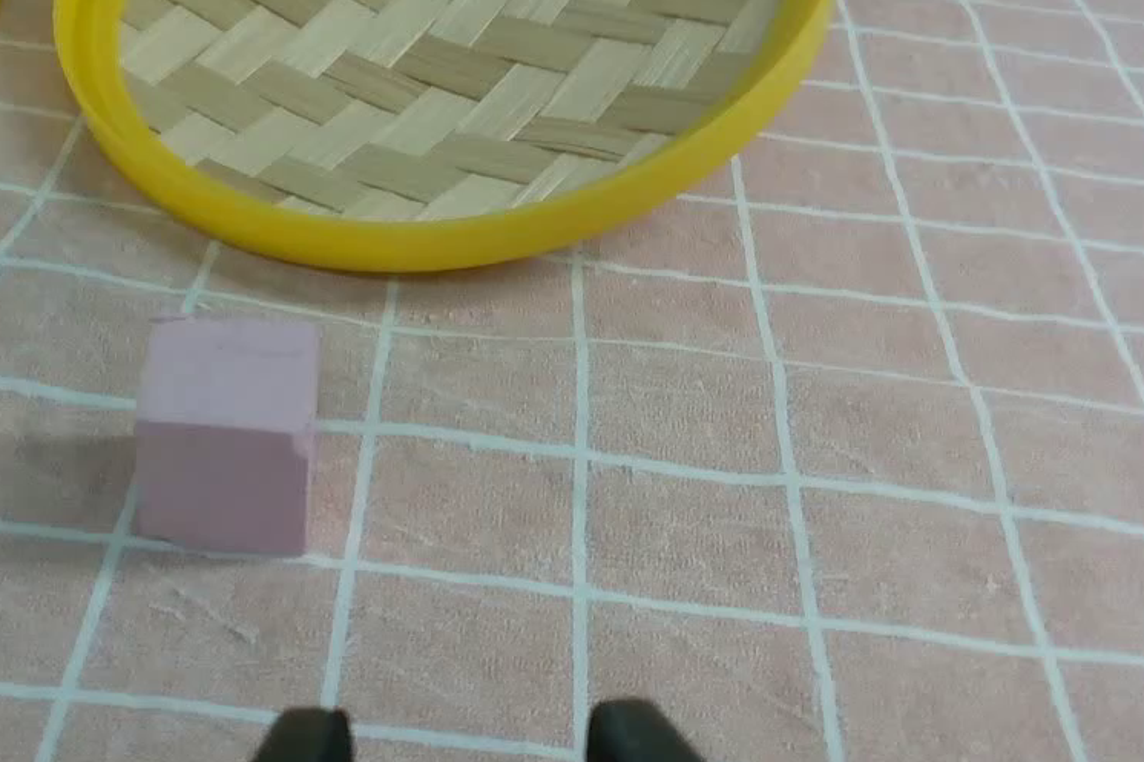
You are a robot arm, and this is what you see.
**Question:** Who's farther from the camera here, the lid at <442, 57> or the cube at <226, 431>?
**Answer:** I'd go with the lid.

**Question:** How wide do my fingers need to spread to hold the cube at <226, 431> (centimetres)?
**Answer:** It measures about 3.4 centimetres.

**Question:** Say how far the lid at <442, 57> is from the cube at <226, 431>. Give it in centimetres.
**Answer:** About 19.2 centimetres.

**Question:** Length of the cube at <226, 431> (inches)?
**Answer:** It measures roughly 1.9 inches.

